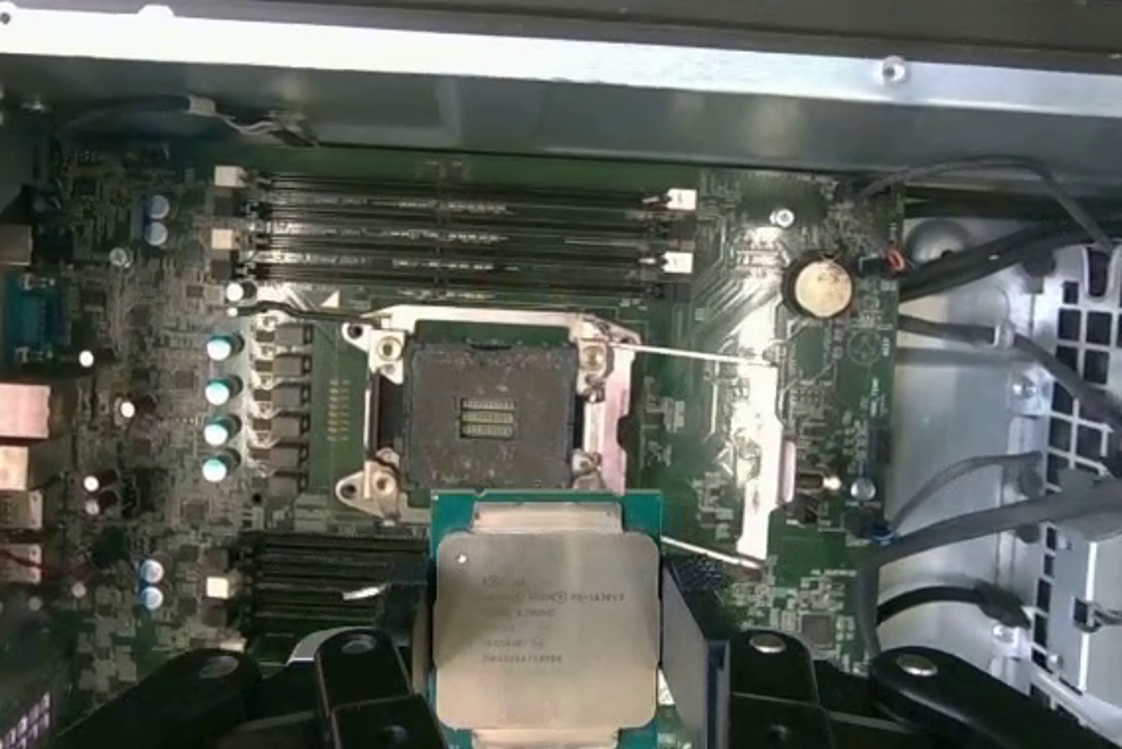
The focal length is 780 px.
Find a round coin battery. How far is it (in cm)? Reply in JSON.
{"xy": [822, 285], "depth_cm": 27.0}
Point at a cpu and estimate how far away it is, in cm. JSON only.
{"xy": [542, 619], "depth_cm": 14.4}
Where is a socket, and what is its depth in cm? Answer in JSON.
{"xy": [484, 416], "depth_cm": 27.1}
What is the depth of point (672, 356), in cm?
27.6
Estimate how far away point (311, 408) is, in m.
0.273
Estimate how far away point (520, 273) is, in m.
0.272
